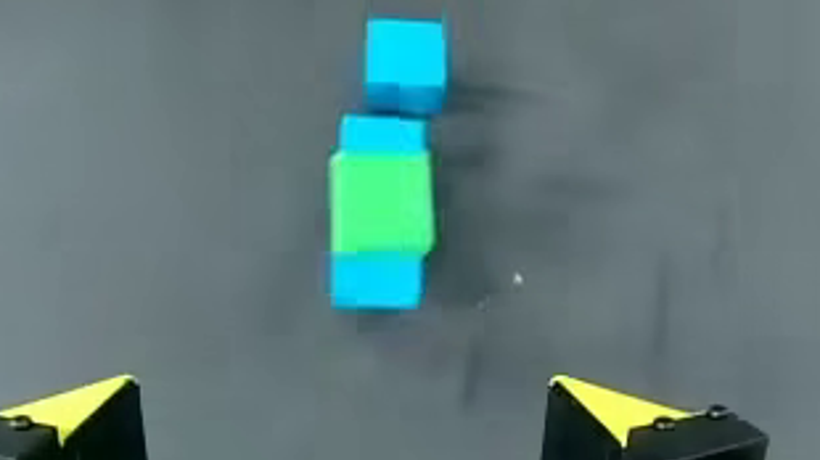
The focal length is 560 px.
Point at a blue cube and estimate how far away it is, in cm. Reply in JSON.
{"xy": [403, 48], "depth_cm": 21.5}
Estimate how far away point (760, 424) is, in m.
0.203
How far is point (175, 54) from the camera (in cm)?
24.5
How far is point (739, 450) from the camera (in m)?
0.062
